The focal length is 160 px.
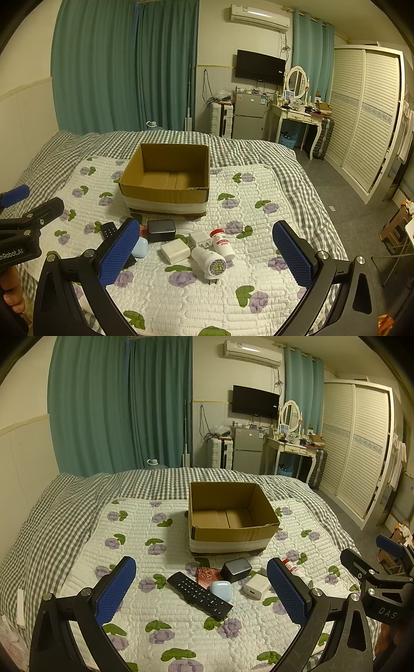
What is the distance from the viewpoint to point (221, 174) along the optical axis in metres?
0.551

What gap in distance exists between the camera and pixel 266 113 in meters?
2.186

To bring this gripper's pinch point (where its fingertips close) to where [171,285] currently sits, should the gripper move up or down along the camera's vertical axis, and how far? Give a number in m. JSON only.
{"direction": "down", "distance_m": 0.155}

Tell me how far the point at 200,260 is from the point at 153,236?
13.9cm

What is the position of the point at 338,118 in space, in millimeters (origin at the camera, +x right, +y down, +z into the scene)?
(2047, -863, 1750)

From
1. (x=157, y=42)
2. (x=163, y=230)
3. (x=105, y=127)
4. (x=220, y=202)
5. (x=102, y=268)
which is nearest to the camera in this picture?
(x=102, y=268)

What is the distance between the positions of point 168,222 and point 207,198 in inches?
4.36

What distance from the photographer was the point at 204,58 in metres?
1.860

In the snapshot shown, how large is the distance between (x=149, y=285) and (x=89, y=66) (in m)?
1.730

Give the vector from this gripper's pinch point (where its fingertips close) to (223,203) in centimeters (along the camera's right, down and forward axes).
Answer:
(4.5, 5.1, 32.7)

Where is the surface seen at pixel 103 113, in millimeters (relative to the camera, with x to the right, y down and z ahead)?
(-1110, -648, 1360)

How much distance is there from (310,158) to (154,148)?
2.422 m

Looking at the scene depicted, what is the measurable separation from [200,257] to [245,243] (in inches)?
5.15

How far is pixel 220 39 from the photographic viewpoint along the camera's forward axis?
1675 millimetres

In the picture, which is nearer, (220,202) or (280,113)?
(220,202)

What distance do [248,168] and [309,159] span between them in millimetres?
2141

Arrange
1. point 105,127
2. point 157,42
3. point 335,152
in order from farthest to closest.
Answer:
point 335,152, point 157,42, point 105,127

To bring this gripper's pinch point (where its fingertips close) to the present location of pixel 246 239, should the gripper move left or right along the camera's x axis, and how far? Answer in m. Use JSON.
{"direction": "right", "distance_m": 0.094}

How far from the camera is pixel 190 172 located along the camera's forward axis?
0.545 metres

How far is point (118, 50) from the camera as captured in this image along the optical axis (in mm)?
1268

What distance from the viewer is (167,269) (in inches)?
10.15

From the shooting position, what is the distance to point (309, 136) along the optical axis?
2.168 m

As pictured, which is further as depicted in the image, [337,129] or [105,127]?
[337,129]

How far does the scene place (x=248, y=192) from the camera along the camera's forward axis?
0.481 metres

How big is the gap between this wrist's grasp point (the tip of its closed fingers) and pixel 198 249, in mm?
217

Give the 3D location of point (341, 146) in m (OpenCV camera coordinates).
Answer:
(2.043, -0.416, 1.765)

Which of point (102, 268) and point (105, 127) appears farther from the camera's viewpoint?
point (105, 127)
